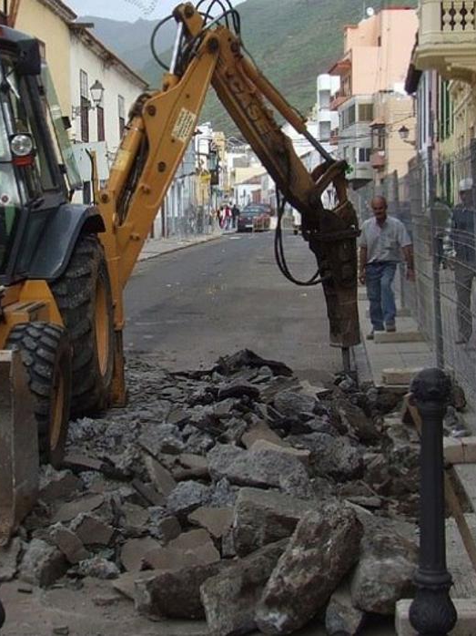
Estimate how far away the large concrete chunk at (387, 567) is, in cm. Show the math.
Edge pixels: (383, 530), (383, 615)
True size ≈ 34.6 cm
Size in pixels = 615 - 530 = 85 px
Focal length ≈ 1240 px
Depth = focal length · true size / size in pixels = 1240 · 34.6 / 85 = 504.8 cm
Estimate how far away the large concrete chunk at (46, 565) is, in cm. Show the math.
Edge pixels: (21, 557), (64, 574)
True size ≈ 21.9 cm
Size in pixels = √((64 - 21)² + (574 - 557)²) = 46 px
Depth = focal length · true size / size in pixels = 1240 · 21.9 / 46 = 590.3 cm
